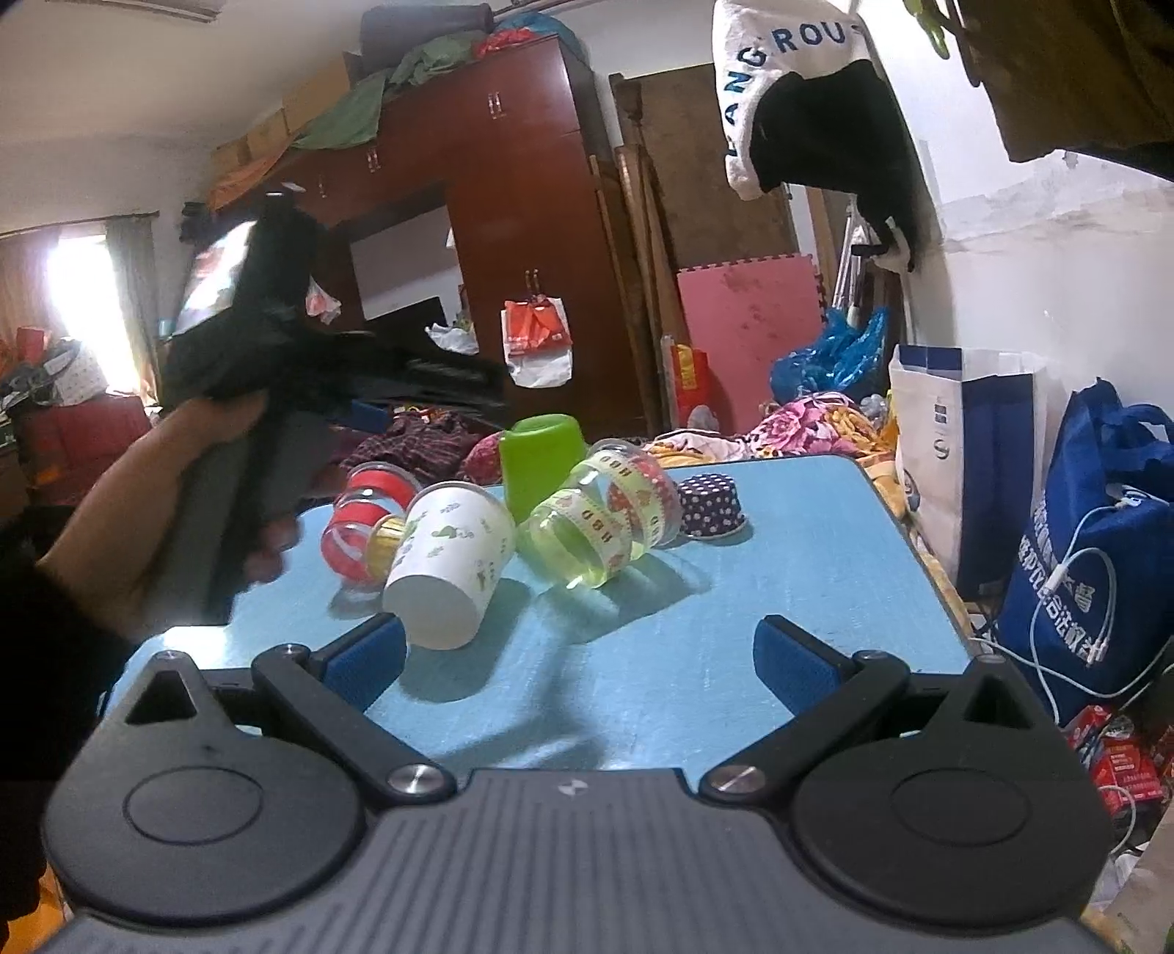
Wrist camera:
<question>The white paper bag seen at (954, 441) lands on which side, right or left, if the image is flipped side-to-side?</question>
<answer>Left.</answer>
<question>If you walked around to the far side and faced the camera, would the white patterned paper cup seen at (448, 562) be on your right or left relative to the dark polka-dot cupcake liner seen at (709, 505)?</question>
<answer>Right.</answer>
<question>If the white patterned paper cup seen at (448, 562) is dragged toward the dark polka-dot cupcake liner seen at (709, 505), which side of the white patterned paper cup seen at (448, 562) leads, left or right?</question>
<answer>Right.</answer>
